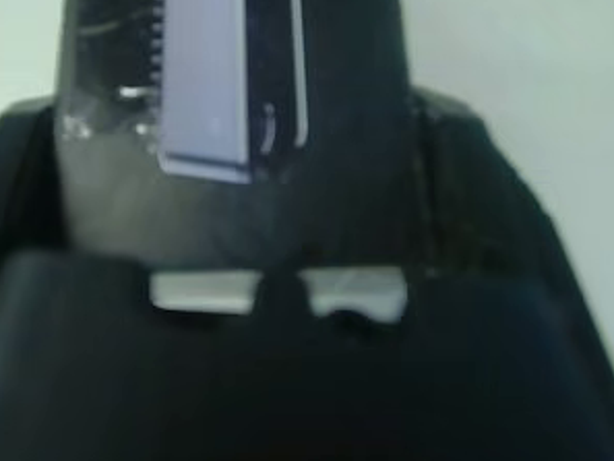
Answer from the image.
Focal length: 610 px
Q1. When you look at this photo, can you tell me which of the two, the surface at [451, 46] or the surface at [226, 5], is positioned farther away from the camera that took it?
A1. The surface at [451, 46].

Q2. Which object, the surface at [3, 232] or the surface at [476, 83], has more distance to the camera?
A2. The surface at [476, 83].

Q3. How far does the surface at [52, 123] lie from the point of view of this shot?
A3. Approx. 9.5 centimetres.

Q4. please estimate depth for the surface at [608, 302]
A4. Approx. 21.8 centimetres.

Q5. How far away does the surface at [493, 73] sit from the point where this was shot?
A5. Approx. 23.9 centimetres.

